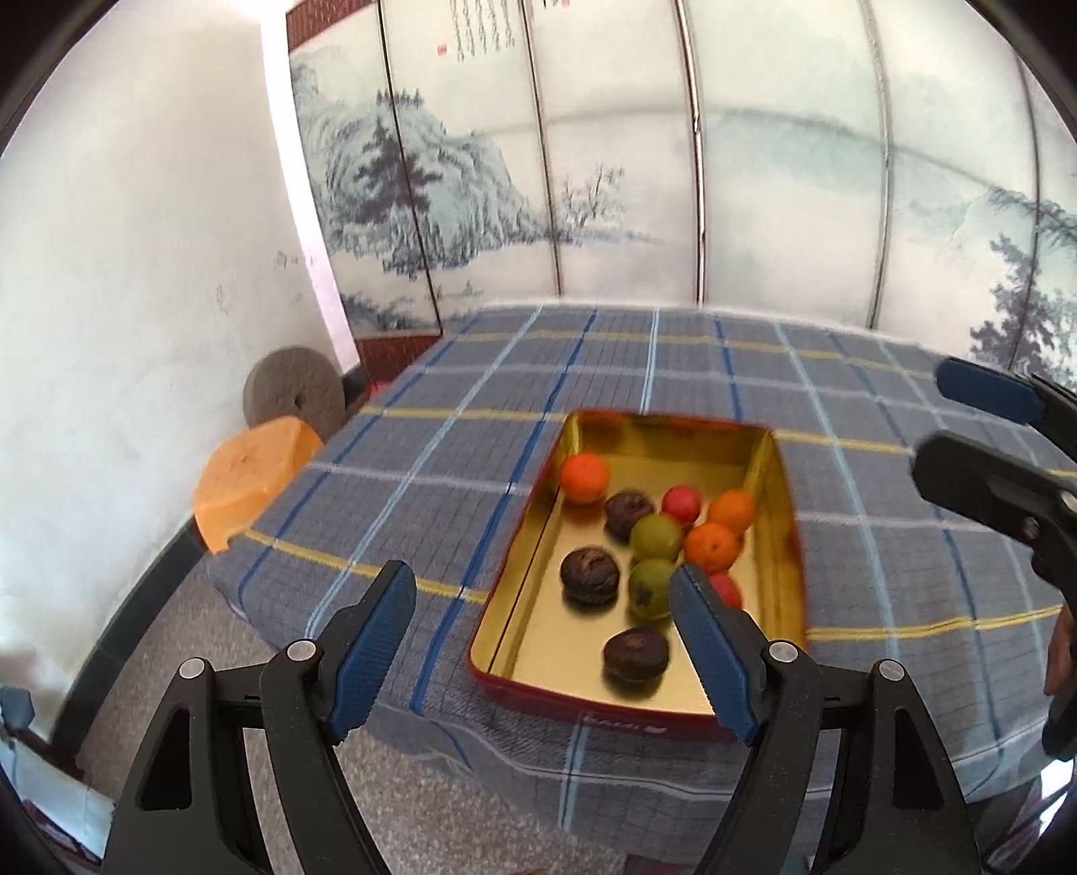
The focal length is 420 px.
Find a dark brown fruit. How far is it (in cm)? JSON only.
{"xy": [589, 572], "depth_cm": 25.0}
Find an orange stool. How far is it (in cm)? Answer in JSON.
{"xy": [256, 463], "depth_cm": 73.8}
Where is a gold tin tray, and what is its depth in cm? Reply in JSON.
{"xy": [536, 648], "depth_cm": 23.9}
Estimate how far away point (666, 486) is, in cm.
33.6
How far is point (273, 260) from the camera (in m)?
1.281
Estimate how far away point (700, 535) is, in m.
0.254
